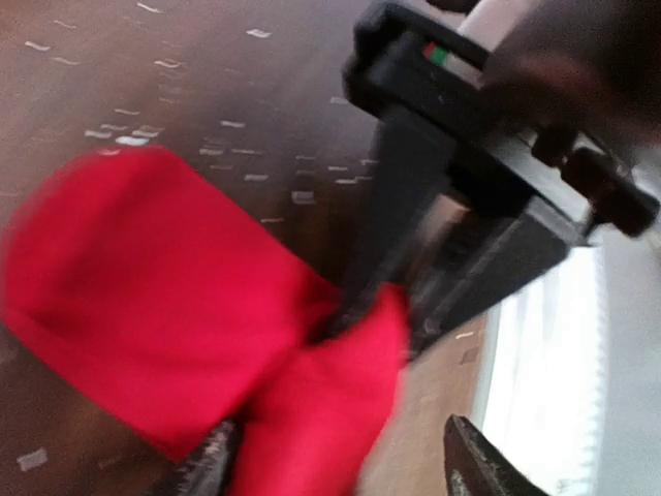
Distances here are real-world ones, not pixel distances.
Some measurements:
direct distance the spot at (x=212, y=14)–the spot at (x=94, y=125)	10.8 centimeters
nearer to lens (the spot at (x=94, y=125) / the spot at (x=498, y=350))	the spot at (x=94, y=125)
depth to the spot at (x=412, y=192)	8.4 centimeters
camera depth of the spot at (x=609, y=426)	19.0 centimeters
the spot at (x=212, y=14)/the spot at (x=286, y=336) farther from lens	the spot at (x=212, y=14)
